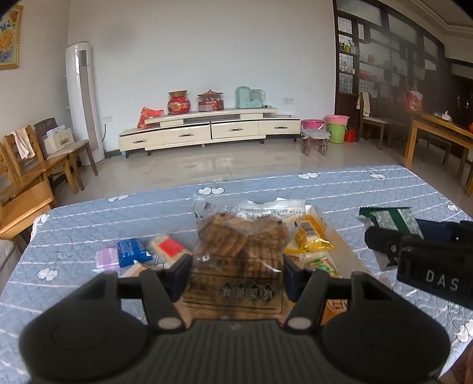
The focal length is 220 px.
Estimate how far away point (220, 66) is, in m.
2.169
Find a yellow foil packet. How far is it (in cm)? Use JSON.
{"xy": [311, 236], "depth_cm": 32.7}
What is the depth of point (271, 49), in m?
2.126
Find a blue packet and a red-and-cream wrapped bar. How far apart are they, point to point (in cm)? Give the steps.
Blue packet: pixel (131, 249), depth: about 33.8 cm
Red-and-cream wrapped bar: pixel (169, 246), depth: about 34.8 cm
Offset across the image: about 6.6 cm
Depth offset = 34.8 - 33.8 = 1.0 cm
Distance = sqrt(offset across the image^2 + depth offset^2) = sqrt(6.6^2 + 1.0^2) = 6.7 cm
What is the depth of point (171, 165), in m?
2.054
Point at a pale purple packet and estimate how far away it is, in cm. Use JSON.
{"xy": [107, 258], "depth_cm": 32.7}
